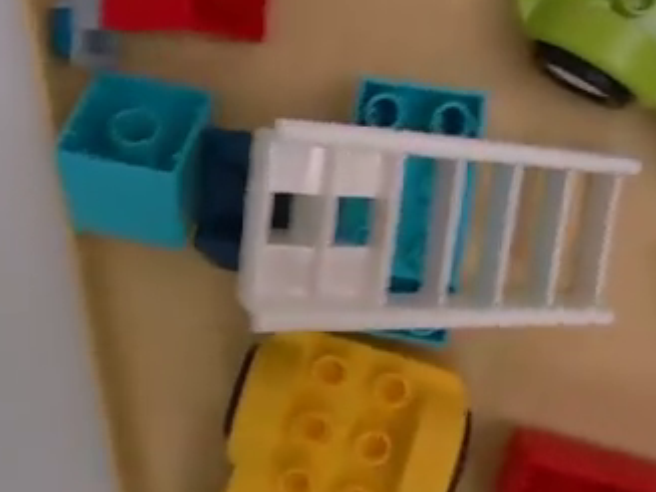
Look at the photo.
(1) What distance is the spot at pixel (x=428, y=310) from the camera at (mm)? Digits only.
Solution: 181
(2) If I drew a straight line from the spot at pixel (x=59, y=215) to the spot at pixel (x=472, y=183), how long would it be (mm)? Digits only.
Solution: 122
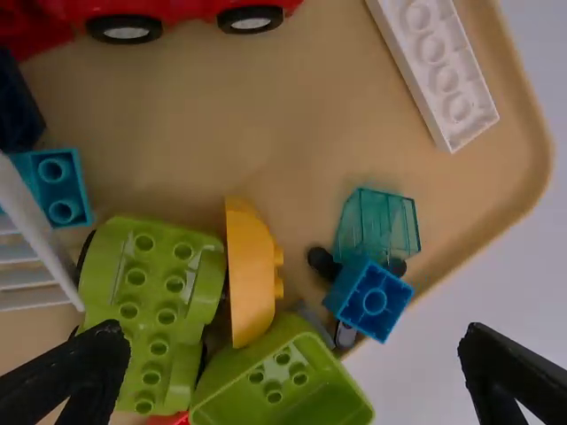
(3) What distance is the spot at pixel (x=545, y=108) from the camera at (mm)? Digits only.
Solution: 192
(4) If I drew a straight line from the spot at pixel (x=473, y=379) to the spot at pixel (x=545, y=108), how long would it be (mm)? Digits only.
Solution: 174
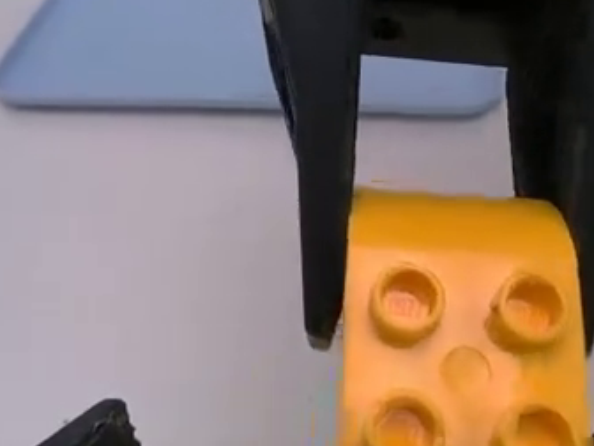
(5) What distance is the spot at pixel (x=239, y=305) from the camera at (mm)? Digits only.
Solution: 384
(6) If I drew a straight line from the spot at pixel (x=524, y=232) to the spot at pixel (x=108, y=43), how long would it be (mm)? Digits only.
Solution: 526
